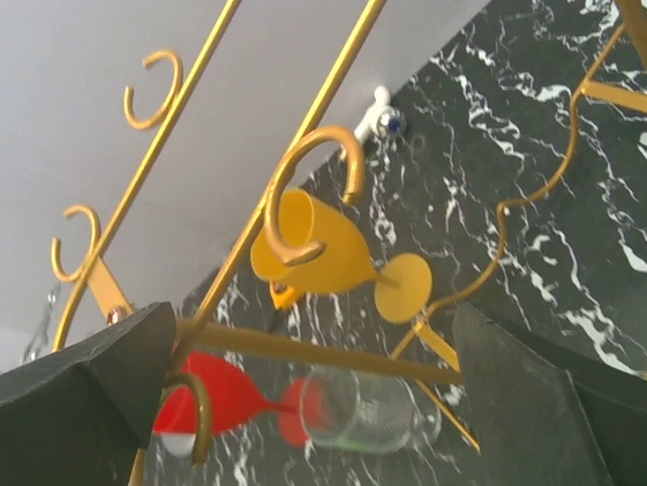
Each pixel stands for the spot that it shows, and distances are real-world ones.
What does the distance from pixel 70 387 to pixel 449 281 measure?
1.421ft

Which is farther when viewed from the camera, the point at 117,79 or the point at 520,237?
the point at 117,79

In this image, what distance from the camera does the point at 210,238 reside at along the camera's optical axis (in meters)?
0.799

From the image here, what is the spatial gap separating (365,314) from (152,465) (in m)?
0.471

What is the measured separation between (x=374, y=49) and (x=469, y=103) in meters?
0.145

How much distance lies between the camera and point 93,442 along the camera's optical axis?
95 mm

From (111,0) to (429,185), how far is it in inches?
15.30

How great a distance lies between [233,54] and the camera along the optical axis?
58.5 centimetres

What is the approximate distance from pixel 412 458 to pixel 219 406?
0.185 meters

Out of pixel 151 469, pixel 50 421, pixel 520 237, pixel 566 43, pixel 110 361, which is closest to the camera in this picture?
pixel 50 421

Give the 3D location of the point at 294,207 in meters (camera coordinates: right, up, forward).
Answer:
(-0.026, 0.032, 0.450)

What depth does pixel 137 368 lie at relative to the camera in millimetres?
119

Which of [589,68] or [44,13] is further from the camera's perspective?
[44,13]

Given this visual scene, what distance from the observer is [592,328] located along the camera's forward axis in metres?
0.375

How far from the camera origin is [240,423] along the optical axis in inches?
19.86

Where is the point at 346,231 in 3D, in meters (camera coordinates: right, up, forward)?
(0.020, 0.010, 0.430)

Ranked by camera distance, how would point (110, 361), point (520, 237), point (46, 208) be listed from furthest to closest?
point (46, 208), point (520, 237), point (110, 361)

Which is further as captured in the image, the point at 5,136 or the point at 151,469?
the point at 151,469

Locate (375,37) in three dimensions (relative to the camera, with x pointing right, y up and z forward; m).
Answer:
(0.062, 0.247, 0.604)

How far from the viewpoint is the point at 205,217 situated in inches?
30.17

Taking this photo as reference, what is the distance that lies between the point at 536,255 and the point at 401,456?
218 millimetres

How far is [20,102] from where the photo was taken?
58.2 cm

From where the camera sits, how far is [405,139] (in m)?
0.606
